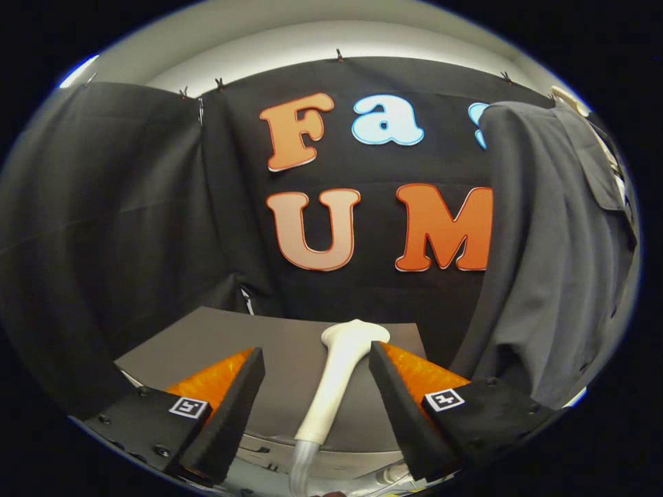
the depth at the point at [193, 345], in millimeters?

346 millimeters

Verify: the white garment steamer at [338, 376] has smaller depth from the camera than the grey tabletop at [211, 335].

Yes

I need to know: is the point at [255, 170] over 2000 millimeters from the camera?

No

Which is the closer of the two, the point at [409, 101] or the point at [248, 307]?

The point at [409, 101]

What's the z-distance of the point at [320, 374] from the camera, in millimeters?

291 millimeters

